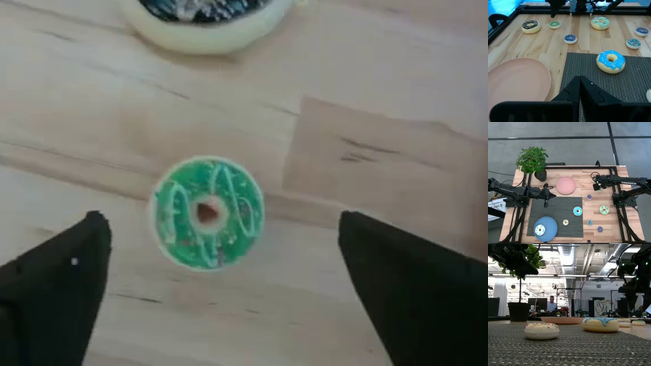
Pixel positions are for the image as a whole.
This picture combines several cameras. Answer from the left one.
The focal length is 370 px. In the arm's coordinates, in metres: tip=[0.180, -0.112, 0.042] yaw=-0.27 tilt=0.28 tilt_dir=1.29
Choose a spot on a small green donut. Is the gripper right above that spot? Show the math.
Small green donut: at (209, 211)
Where the gripper would land: (216, 198)
Error right in the picture ~ -0.003 m
Error up in the picture ~ -0.006 m
Picture right, in the arm's axes = (cos(yaw), sin(yaw)) = (cos(-0.27), sin(-0.27)) = (0.964, -0.267)
Picture up, in the arm's axes = (-sin(yaw), cos(yaw)) = (0.267, 0.964)
Move = error right * picture right + error up * picture up = -0.003 * (0.964, -0.267) + (-0.006) * (0.267, 0.964) = (-0.004, -0.005) m
Target = tip + move = (0.180, -0.112) + (-0.004, -0.005) = (0.176, -0.117) m
Length of the move = sqrt((-0.004)**2 + (-0.005)**2) = 0.006 m
Lined up (within 0.02 m)? 0.006 < 0.02, so yes
